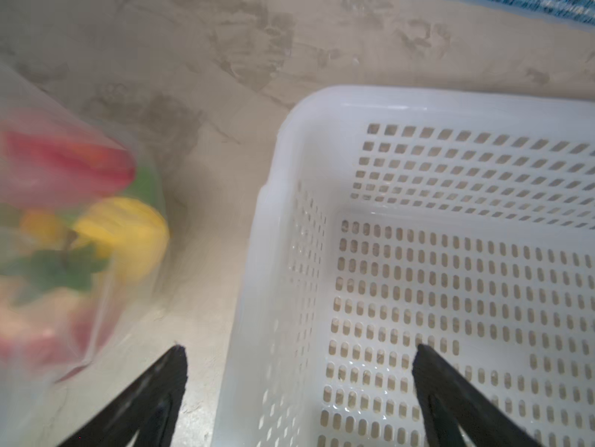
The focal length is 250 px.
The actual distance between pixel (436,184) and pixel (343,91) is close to ten centimetres.
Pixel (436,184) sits eighteen centimetres from the camera.
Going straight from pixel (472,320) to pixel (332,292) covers eleven centimetres.
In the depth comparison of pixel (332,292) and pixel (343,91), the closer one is pixel (343,91).
